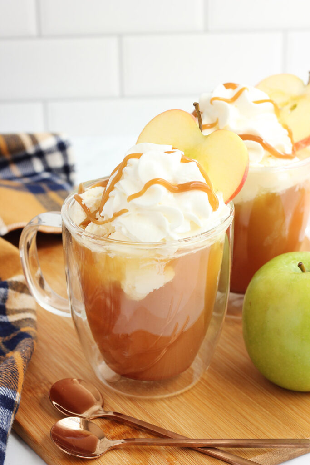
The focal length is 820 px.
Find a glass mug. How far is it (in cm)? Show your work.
Position in the image: (138, 302)
Edges: (19, 243), (216, 339)
Apparent size = sqrt((216 - 19)^2 + (339 - 243)^2) = 219 px
True size: about 12.5 cm
Depth = focal length * true size / apparent size = 820 * 12.5 / 219 = 46.8 cm
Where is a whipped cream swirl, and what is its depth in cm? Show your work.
Position in the image: (154, 201)
Edges: (73, 206), (221, 195)
Apparent size = sqrt((221 - 73)^2 + (206 - 195)^2) = 148 px
True size: about 7.9 cm
Depth = focal length * true size / apparent size = 820 * 7.9 / 148 = 43.8 cm
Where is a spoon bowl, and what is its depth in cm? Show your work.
Position in the image: (76, 398)
Edges: (50, 388), (102, 407)
Apparent size = sqrt((102 - 50)^2 + (407 - 388)^2) = 55 px
True size: about 3.2 cm
Depth = focal length * true size / apparent size = 820 * 3.2 / 55 = 47.7 cm
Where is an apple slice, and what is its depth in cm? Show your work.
Position in the image: (202, 149)
Edges: (153, 118), (246, 175)
Apparent size = sqrt((246 - 153)^2 + (175 - 118)^2) = 109 px
True size: about 6.2 cm
Depth = focal length * true size / apparent size = 820 * 6.2 / 109 = 46.6 cm
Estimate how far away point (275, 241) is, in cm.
53.8
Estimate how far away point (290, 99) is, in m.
0.563
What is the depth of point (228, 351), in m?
0.518
